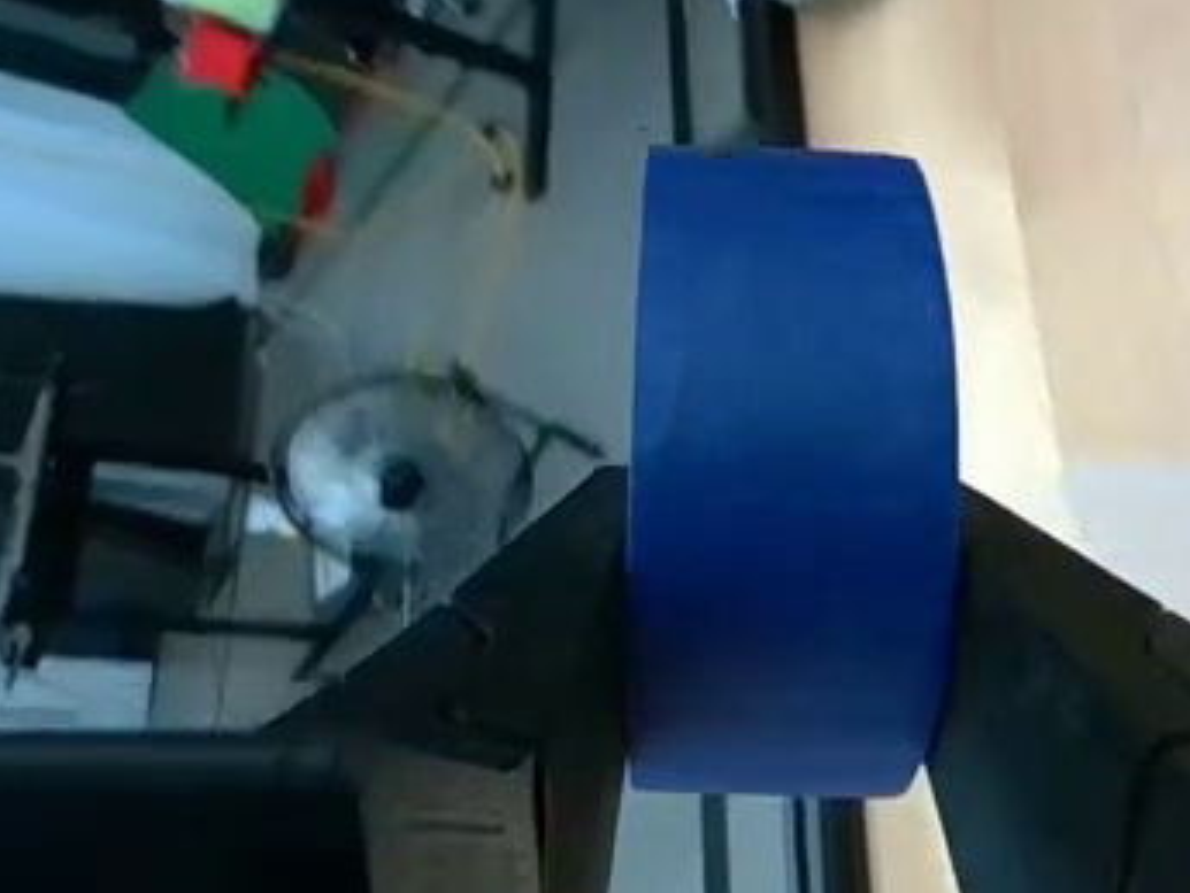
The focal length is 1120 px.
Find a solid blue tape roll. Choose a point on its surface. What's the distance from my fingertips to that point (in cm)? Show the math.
Where the fingertips would meet: at (762, 517), depth ≈ 11.0 cm
Solid blue tape roll: at (791, 532), depth ≈ 8.4 cm
Forward = object depth - fingertip depth = 8.4 - 11.0 = -2.6 cm
Right of the fingertips ≈ 0.0 cm
Down from the fingertips ≈ -0.3 cm
Straight-line distance = √(forward² + right² + down²) = √((-2.6)² + 0.0² + (-0.3)²) = 2.6 cm
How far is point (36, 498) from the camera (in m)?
2.721
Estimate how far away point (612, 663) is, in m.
0.081
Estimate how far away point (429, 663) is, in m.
0.066
